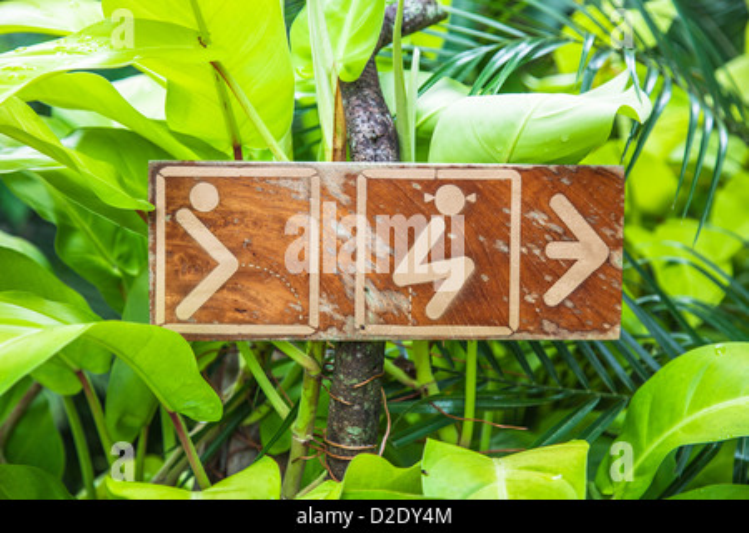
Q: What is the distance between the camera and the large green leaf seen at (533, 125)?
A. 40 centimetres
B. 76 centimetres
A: B
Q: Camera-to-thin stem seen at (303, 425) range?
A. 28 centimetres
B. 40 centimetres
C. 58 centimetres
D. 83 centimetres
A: D
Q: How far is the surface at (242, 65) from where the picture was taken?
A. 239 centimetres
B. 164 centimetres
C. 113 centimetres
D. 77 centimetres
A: D
